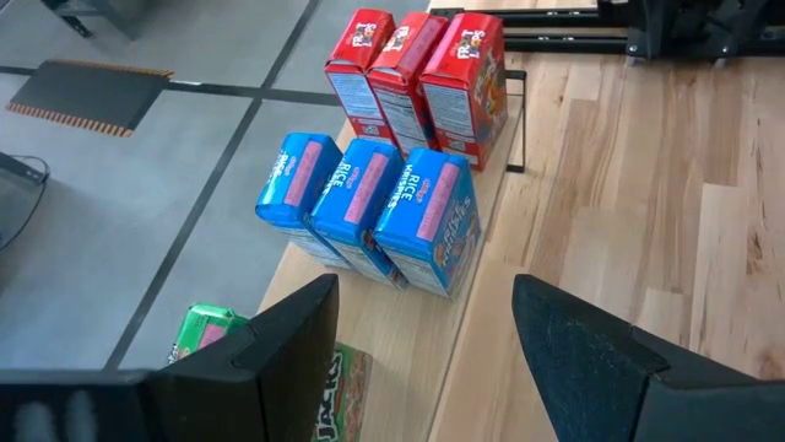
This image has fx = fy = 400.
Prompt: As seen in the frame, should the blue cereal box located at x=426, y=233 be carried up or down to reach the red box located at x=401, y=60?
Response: Up.

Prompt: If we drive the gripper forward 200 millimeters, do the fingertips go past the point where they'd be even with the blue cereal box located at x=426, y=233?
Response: Yes.

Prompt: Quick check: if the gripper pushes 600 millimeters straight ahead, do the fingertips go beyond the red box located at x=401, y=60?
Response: Yes.

